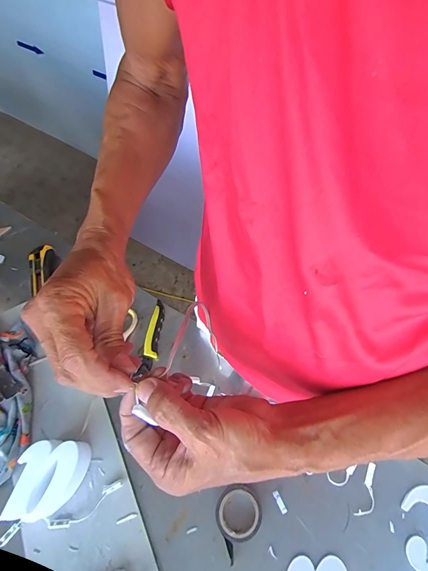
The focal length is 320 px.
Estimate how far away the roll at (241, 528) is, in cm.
39.4
